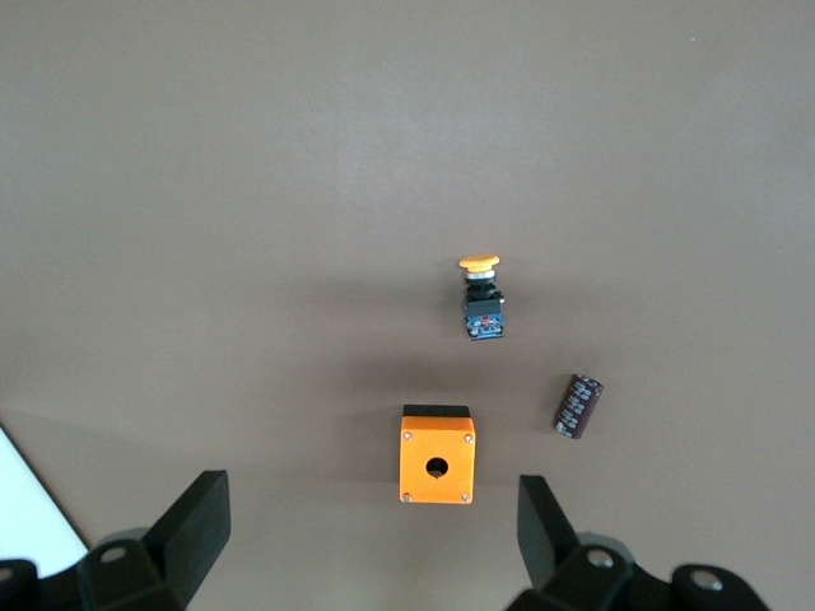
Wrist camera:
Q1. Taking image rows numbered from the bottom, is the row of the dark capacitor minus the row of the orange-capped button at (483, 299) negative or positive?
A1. Negative

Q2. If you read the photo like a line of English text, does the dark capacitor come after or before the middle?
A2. After

